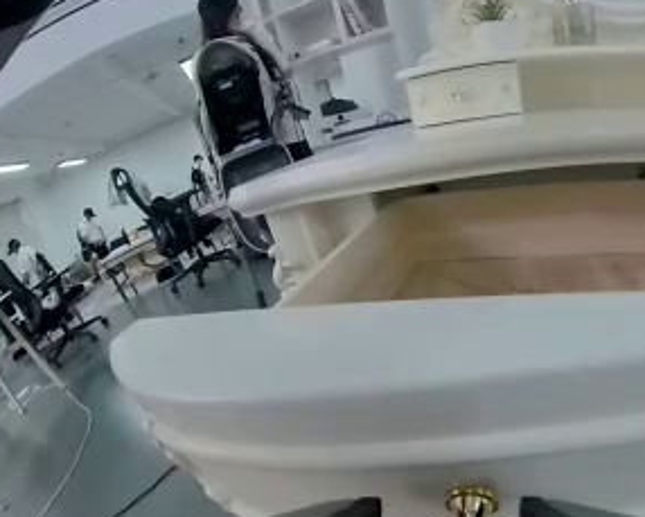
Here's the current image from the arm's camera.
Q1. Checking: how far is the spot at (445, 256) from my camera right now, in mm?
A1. I'd estimate 369 millimetres.

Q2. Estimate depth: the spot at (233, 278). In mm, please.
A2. About 2976 millimetres from the camera.

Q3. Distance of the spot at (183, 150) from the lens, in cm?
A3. I'd say 497.0 centimetres.

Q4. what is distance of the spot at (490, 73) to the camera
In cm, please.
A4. The camera is 44.5 centimetres from the spot at (490, 73).

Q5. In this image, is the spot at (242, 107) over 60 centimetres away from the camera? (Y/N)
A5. Y

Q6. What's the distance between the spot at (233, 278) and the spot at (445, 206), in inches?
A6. That's roughly 109.5 inches.

